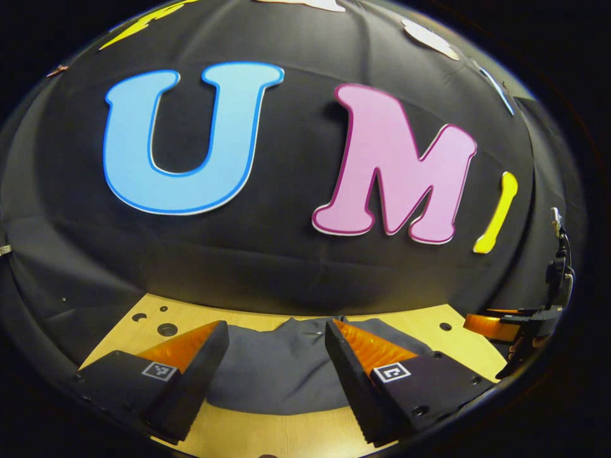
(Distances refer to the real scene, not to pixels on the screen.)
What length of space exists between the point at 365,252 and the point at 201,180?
0.341 meters

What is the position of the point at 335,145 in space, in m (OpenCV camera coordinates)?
(0.050, -0.147, 0.295)

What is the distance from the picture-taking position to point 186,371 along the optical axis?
6.2cm

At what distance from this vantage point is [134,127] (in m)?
0.216

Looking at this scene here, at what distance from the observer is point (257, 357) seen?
35.7 cm

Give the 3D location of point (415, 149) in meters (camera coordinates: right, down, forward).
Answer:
(0.202, -0.160, 0.301)

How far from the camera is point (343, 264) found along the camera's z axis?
415 millimetres

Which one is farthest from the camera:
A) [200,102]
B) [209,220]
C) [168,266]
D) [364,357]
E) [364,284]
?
[364,284]

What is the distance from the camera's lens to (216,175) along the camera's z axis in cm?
28.9

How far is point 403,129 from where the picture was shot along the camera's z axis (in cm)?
28.4

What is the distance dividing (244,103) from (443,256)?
0.576 meters

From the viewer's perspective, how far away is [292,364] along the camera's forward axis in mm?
356

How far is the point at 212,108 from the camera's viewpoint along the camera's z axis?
0.239 meters

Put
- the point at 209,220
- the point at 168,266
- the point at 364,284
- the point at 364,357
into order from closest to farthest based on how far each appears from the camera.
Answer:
the point at 364,357, the point at 209,220, the point at 168,266, the point at 364,284

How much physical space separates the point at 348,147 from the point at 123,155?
1.296 feet

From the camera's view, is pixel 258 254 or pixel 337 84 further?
pixel 258 254

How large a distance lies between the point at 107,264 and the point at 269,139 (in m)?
0.551

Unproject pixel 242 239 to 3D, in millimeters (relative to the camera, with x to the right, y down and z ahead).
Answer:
(-113, 22, 357)

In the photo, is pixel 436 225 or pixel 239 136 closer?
pixel 239 136

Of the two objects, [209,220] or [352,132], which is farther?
[209,220]

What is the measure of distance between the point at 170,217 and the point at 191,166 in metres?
0.119

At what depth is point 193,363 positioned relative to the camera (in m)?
0.072

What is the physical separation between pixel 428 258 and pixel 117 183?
710 mm
